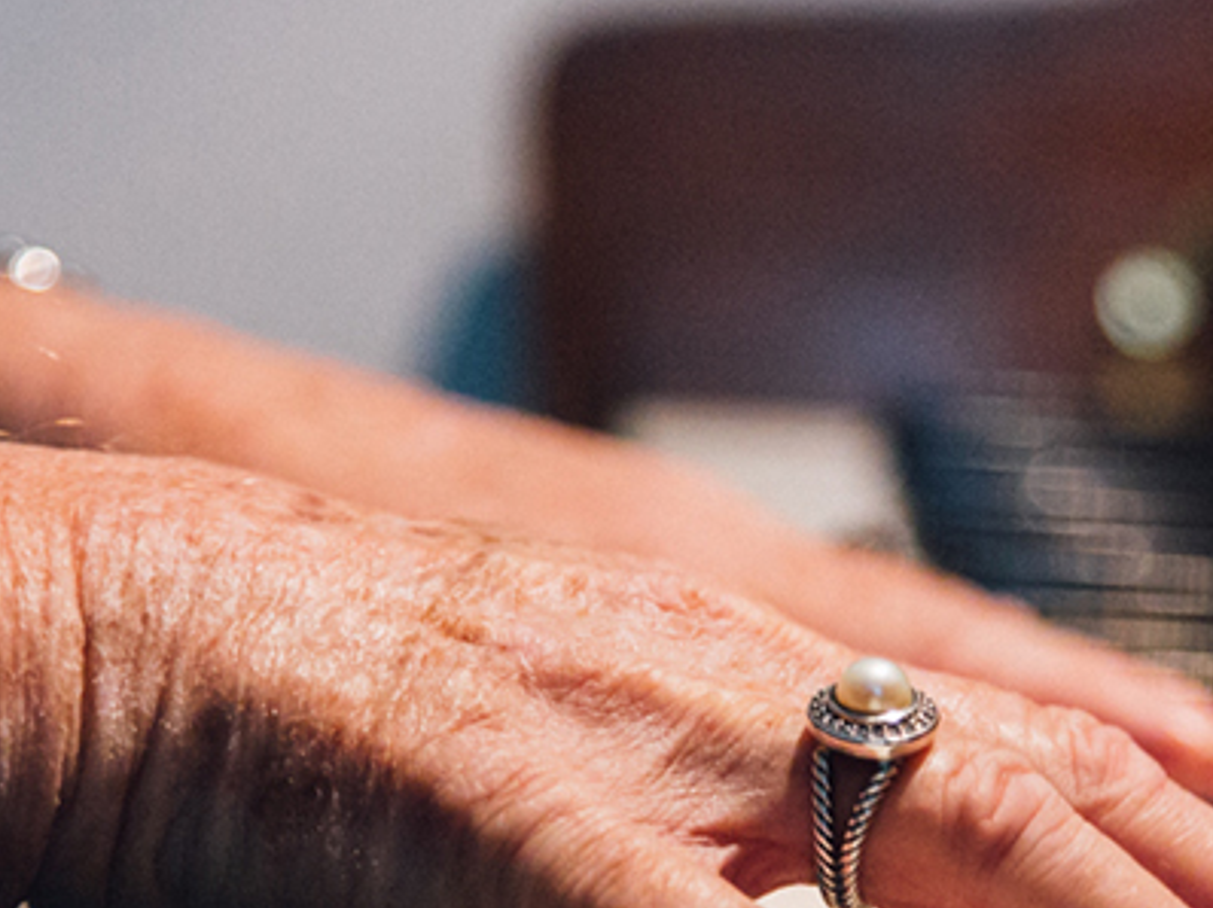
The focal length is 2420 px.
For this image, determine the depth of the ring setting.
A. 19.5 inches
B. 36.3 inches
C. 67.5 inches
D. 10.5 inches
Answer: D.
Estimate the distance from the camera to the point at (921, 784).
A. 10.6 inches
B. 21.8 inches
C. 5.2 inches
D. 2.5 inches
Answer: A.
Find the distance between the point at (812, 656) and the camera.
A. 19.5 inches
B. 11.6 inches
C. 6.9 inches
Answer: B.
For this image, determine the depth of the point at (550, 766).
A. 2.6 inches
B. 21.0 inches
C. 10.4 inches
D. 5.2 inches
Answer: C.
